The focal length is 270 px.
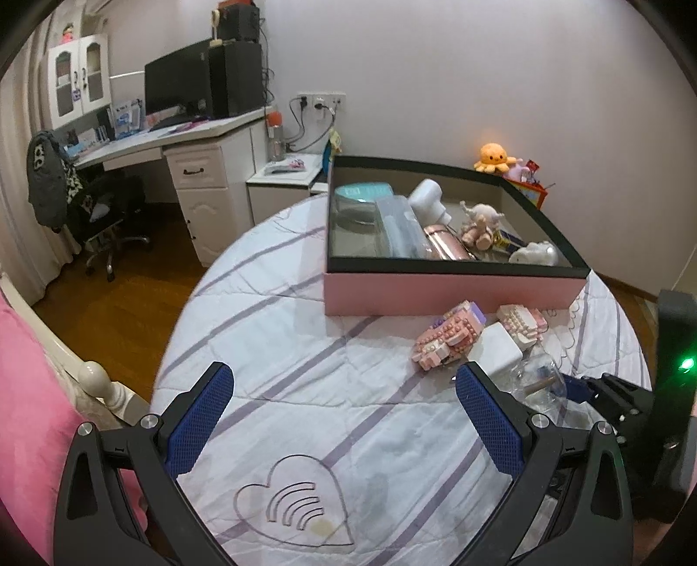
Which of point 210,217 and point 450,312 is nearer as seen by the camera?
point 450,312

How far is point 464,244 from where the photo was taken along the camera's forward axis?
11.40 inches

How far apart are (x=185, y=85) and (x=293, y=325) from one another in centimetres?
153.6

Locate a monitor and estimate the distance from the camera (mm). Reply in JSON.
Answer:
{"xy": [179, 87], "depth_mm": 944}

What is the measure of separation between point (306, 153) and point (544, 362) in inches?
55.94

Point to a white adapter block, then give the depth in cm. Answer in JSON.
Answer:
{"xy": [499, 351], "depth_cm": 17.4}

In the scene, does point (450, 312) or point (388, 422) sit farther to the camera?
point (450, 312)

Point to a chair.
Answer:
(87,205)

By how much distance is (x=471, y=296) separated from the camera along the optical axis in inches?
8.18

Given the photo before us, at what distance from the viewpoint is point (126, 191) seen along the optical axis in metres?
1.166

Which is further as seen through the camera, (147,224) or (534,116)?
(147,224)

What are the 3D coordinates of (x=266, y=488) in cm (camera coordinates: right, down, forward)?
(-4.4, 11.7, 11.9)

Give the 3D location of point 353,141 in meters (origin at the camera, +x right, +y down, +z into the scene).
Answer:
(0.060, -0.743, 1.238)

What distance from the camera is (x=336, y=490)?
0.121 m

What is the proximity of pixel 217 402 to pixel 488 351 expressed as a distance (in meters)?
0.179

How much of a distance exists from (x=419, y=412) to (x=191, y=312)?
202 mm

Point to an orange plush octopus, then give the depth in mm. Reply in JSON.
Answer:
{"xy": [495, 158], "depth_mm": 977}

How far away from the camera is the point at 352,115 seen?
1.144 m

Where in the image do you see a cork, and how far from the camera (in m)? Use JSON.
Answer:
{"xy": [538, 385], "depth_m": 0.156}

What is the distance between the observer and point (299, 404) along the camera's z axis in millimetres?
161

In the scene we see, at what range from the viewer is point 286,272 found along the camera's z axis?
252 mm

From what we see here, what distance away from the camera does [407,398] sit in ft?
0.550

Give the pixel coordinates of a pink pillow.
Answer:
(26,392)
